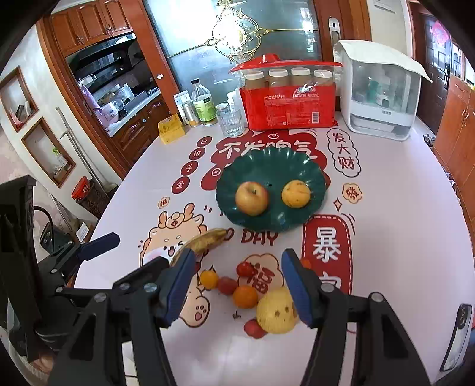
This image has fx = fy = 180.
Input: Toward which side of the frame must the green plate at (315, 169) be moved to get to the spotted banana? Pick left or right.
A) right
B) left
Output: B)
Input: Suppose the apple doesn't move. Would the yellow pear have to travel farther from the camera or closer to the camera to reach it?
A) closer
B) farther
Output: B)
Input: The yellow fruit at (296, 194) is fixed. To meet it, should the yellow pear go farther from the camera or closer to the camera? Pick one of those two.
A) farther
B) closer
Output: A)
